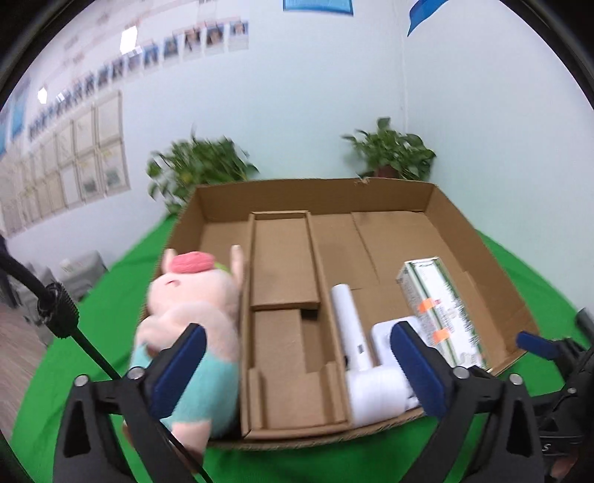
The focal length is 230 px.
The distance between the lens and point (414, 383) is 7.9 centimeters.
Of point (476, 288) and point (335, 129), the more distant from the viewpoint is point (335, 129).
Looking at point (102, 226) and point (341, 451), the one further back is point (102, 226).
Measured from the camera, the closer of point (361, 81) and point (358, 198) is point (358, 198).
The distance separating point (414, 383) and point (476, 288) is roughly 31.9 centimeters.
